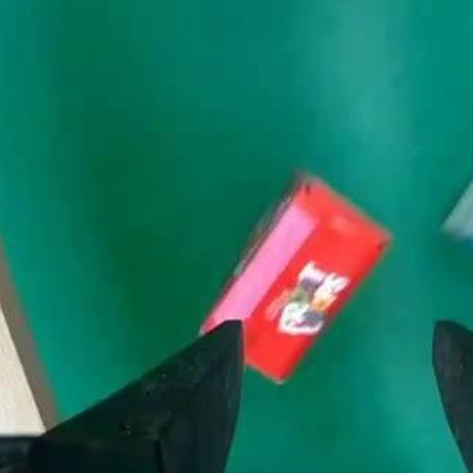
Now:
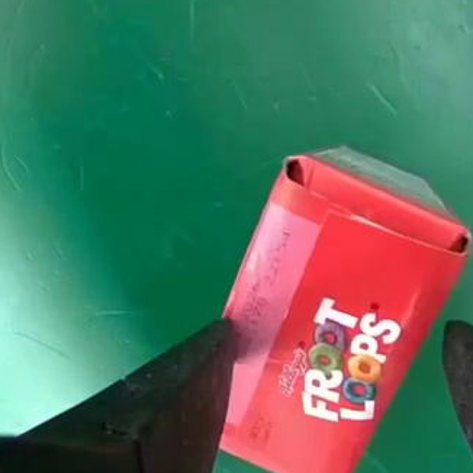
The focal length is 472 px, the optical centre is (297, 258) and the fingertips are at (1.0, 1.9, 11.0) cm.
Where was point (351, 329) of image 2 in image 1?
[320, 281]
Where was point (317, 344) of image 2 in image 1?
[297, 288]
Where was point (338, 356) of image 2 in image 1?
[308, 296]
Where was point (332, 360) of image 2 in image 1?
[304, 298]
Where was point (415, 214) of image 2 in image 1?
[365, 222]
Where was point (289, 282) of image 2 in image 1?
[289, 250]
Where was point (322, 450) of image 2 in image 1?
[283, 351]
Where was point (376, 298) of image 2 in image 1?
[337, 265]
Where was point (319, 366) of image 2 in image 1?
[296, 301]
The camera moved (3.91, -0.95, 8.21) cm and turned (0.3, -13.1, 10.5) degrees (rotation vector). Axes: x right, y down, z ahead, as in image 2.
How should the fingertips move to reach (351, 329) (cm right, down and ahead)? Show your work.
Same point in image 1: (320, 281)
Lens distortion: small
Without the rotation = (320, 281) rotated by (-0.3, 13.1, -10.5) degrees = (435, 270)
Parallax in x = 435 - 351 = 84 px
Pixels from centre = 435 - 297 = 138 px
Depth = (focal length × move right - pixels from centre × move ahead) / parallax = (472 × 3.91 - 138 × 8.21) / 84 = (1845.52 - 1132.98) / 84 = 712.54 / 84 = 8.5 cm
Right of the camera = (x - centre x) × depth / focal length = (351 - 297) × 8.5 / 472 = 1.0 cm
Down from the camera = (y - centre y) × depth / focal length = (329 - 258) × 8.5 / 472 = 1.3 cm
From the fingertips = (right, down, depth) - fingertips = (1.0, 1.3, 8.5) - (1.0, 1.9, 11.0) = (0.0, -0.6, -2.5) cm
Would the fingertips close on that exact spot? maybe
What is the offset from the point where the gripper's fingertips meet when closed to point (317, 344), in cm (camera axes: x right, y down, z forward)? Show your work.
Same point in image 1: (297, 288)
Lens distortion: small
Without the rotation = (297, 288) rotated by (-0.3, 13.1, -10.5) degrees = (412, 281)
Parallax in x = 412 - 317 = 95 px
Pixels from centre = 412 - 297 = 115 px
Depth = (focal length × move right - pixels from centre × move ahead) / parallax = (472 × 3.91 - 115 × 8.21) / 95 = (1845.52 - 944.15) / 95 = 901.37 / 95 = 9.5 cm
Right of the camera = (x - centre x) × depth / focal length = (317 - 297) × 9.5 / 472 = 0.4 cm
Down from the camera = (y - centre y) × depth / focal length = (344 - 258) × 9.5 / 472 = 1.7 cm
From the fingertips = (right, down, depth) - fingertips = (0.4, 1.7, 9.5) - (1.0, 1.9, 11.0) = (-0.6, -0.2, -1.5) cm
Would the fingertips close on that exact spot? yes
